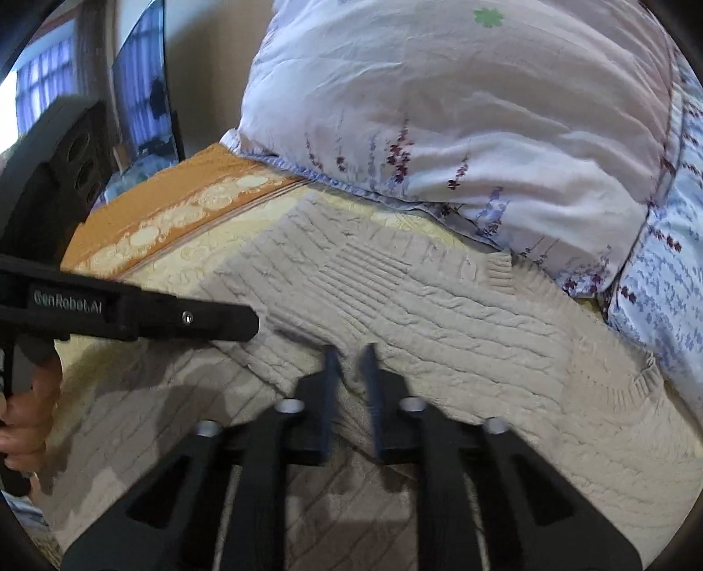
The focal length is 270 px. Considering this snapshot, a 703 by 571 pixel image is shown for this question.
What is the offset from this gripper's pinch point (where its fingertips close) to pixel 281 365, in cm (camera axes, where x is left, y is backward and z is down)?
(3.7, -0.4, 0.5)

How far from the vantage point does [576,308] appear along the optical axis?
16.7cm

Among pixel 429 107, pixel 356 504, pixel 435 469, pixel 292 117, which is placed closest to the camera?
pixel 435 469

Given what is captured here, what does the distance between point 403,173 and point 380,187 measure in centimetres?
3.1

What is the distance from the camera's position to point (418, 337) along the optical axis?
135mm

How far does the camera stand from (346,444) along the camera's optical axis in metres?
0.111

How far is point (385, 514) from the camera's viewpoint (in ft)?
0.285

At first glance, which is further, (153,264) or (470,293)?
(153,264)

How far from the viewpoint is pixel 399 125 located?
0.651 ft

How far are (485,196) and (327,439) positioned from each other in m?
0.203

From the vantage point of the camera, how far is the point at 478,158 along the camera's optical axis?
0.181 metres

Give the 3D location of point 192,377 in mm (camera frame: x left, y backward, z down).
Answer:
(87, -124, 50)

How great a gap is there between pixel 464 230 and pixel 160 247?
0.946 ft

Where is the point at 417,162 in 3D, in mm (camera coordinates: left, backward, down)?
(-56, -207, -105)

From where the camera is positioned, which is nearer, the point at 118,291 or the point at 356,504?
the point at 118,291

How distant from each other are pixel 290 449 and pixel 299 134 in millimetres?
282

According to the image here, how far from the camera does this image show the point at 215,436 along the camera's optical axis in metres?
0.062

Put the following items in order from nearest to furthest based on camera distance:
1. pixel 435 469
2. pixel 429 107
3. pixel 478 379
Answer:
pixel 435 469 < pixel 478 379 < pixel 429 107

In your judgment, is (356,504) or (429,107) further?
(429,107)

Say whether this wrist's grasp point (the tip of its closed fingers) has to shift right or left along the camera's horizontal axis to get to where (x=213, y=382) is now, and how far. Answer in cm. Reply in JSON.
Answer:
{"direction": "left", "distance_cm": 7.4}

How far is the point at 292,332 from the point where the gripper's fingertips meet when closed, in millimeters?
37

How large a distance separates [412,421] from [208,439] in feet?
0.198

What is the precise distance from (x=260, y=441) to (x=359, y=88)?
25.0 centimetres

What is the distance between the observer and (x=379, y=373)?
99mm

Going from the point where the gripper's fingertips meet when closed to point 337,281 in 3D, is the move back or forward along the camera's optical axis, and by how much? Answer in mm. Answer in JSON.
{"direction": "forward", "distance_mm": 35}

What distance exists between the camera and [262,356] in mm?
136

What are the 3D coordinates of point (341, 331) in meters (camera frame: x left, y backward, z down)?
(0.005, -0.137, 0.023)
